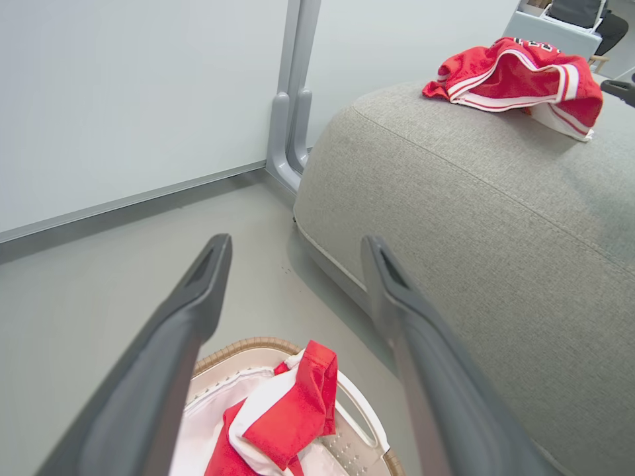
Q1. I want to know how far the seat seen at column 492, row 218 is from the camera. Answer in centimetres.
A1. I'd say 34.6 cm.

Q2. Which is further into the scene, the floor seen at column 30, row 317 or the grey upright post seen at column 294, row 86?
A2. The farther one is the grey upright post.

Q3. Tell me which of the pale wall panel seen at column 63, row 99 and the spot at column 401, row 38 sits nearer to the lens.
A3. The pale wall panel seen at column 63, row 99 is nearer the lens.

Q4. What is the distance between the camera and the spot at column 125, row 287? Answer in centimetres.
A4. Estimated at 51.9 cm.

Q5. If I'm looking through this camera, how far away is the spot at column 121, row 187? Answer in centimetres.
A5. It's about 55.3 cm away.

